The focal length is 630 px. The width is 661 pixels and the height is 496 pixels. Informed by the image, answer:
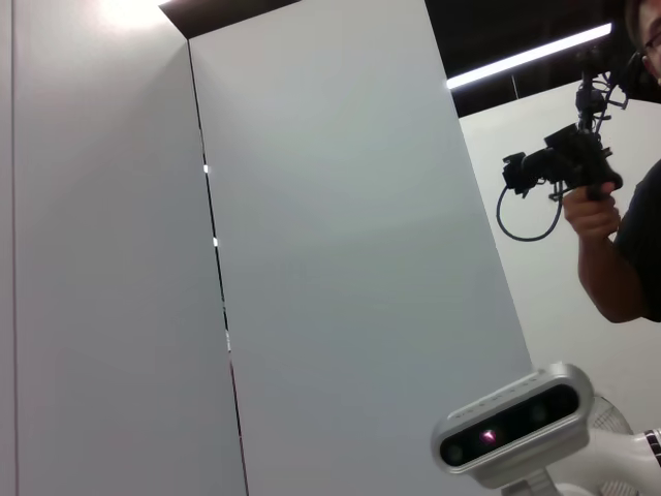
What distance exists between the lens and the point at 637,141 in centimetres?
261.2

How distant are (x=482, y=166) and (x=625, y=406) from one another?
1.250 metres

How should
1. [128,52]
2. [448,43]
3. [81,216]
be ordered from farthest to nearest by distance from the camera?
[448,43] > [128,52] > [81,216]

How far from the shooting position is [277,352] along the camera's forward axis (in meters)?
0.921

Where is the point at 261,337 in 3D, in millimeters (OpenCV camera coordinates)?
(-92, 130, 938)

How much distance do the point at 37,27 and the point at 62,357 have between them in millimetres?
404

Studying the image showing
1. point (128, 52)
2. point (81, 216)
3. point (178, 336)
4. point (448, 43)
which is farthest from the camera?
point (448, 43)

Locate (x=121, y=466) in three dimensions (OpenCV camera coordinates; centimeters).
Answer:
(-20.2, 21.6, 63.5)

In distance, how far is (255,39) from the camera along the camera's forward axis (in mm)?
1127

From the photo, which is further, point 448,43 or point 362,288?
point 448,43

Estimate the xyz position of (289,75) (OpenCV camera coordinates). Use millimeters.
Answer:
(-58, -298, 1074)

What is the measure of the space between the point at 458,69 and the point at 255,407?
144.46 inches

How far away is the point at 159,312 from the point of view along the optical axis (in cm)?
80.0

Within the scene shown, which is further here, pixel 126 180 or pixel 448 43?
pixel 448 43

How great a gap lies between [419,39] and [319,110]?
19.1cm

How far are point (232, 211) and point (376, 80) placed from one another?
31.3 cm

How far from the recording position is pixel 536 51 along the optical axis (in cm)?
395.7

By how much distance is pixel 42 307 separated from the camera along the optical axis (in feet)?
1.971

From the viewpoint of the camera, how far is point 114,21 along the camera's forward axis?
95.1cm

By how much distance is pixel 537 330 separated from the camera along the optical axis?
8.986ft

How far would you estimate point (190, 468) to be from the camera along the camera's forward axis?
29.81 inches

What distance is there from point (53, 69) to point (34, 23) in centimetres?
5.6
